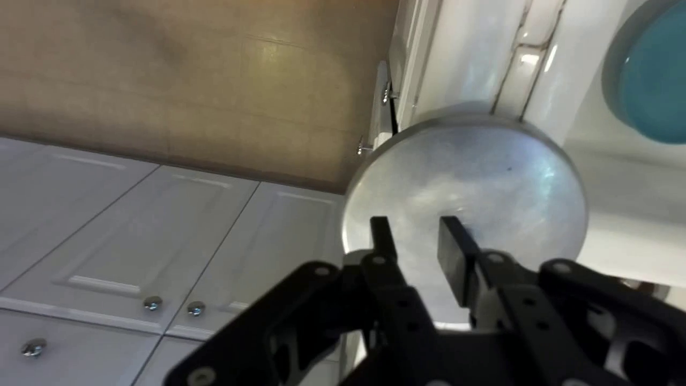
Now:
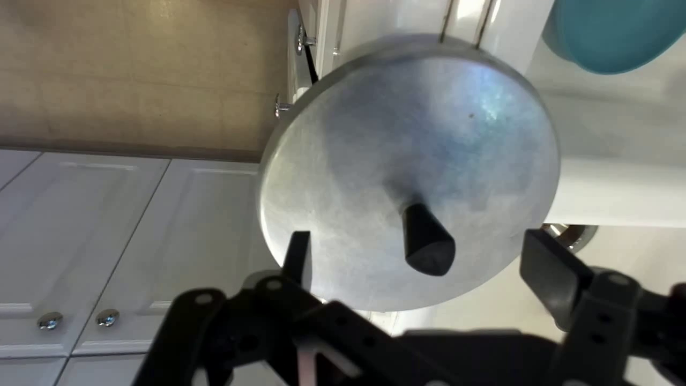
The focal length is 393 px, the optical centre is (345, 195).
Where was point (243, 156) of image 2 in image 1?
[321, 186]
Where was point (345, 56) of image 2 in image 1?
[419, 117]
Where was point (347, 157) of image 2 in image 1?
[412, 190]
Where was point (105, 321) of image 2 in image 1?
[193, 311]
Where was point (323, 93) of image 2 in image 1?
[399, 142]
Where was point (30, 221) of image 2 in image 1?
[146, 220]
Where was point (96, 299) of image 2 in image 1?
[188, 292]
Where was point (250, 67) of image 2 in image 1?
[339, 107]
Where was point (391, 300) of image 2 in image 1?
[437, 311]
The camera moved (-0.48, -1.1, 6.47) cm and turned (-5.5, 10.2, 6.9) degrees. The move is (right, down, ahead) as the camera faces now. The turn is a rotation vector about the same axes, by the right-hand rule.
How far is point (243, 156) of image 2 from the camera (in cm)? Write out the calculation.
Match in image 1: (321, 186)
Lens distortion: small
With the camera's turn undone = (321, 186) rotated by (5.5, -10.2, -6.9) degrees = (246, 155)
Parallax in x = 246 - 243 = 3 px, too small to triangulate
Depth by eye ≈ 124.7 cm
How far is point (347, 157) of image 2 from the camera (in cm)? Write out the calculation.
Match in image 1: (412, 190)
Lens distortion: small
With the camera's turn undone = (412, 190) rotated by (5.5, -10.2, -6.9) degrees = (338, 149)
Parallax in x = 338 - 347 = -9 px, too small to triangulate
Depth by eye ≈ 17.0 cm
